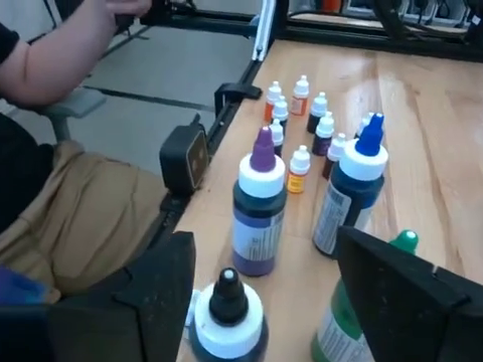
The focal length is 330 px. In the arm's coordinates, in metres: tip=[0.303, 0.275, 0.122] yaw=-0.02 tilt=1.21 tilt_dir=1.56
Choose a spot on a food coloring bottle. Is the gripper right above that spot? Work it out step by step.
Food coloring bottle: pixel (228, 332)
Where the gripper would land: (263, 300)
Offset right in the picture ≈ -0.015 m
Offset up in the picture ≈ -0.012 m
Picture right, in the arm's axes = (cos(yaw), sin(yaw)) = (cos(-0.02), sin(-0.02)) = (1.000, -0.020)
Picture up, in the arm's axes = (-sin(yaw), cos(yaw)) = (0.020, 1.000)
Move = offset right × picture right + offset up × picture up = -0.015 × (1.000, -0.020) + (-0.012) × (0.020, 1.000) = (-0.015, -0.012) m
Goal = tip + move = (0.303, 0.275) + (-0.015, -0.012) = (0.288, 0.263) m
Length of the move = √((-0.015)² + (-0.012)²) = 0.019 m
Lined up (within 0.02 m)? 0.019 < 0.02, so yes
